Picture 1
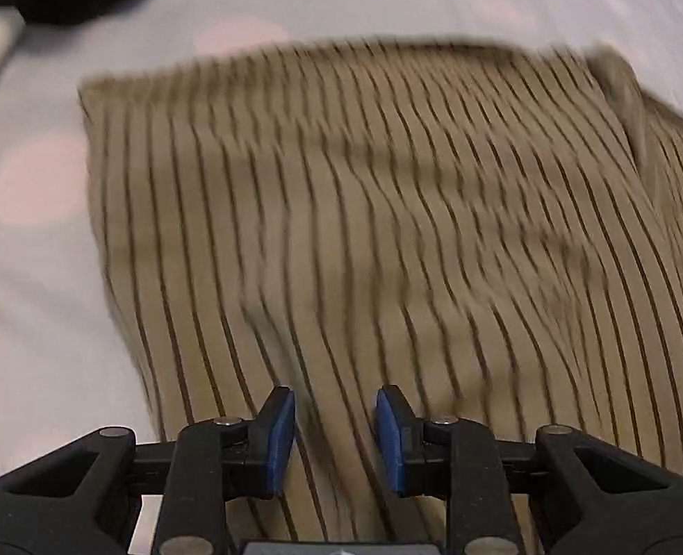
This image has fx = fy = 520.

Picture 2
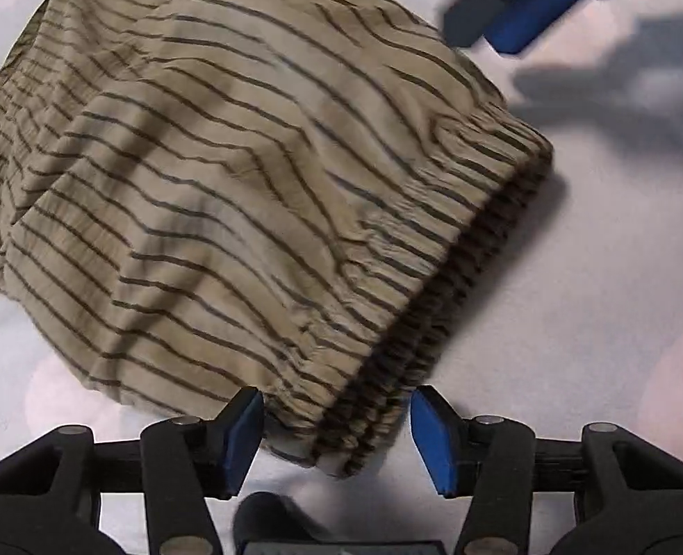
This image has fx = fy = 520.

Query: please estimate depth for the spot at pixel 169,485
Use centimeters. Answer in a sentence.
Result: The camera is separated from the spot at pixel 169,485 by 7.7cm.
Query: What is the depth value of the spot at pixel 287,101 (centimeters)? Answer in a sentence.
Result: The depth of the spot at pixel 287,101 is 18.9cm.
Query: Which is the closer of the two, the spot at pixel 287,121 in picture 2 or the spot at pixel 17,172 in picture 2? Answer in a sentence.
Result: For the spot at pixel 287,121 in picture 2 versus the spot at pixel 17,172 in picture 2, closer to the camera is the spot at pixel 287,121 in picture 2.
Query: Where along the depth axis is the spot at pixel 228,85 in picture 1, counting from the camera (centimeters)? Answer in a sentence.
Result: The spot at pixel 228,85 in picture 1 is at a depth of 29.0cm.
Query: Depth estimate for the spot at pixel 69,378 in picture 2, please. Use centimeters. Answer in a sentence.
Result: Seen from the camera, the spot at pixel 69,378 in picture 2 lies at a depth of 23.2cm.
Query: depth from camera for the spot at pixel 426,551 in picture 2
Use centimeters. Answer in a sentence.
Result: The estimated depth of the spot at pixel 426,551 in picture 2 from the camera is 6.0cm.
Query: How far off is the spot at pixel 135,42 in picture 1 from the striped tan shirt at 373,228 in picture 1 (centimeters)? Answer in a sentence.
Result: The direct distance between the striped tan shirt at 373,228 in picture 1 and the spot at pixel 135,42 in picture 1 works out to 25.1cm.
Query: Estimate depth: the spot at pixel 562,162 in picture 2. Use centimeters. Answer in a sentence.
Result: The distance between the lens and the spot at pixel 562,162 in picture 2 is 17.6cm.
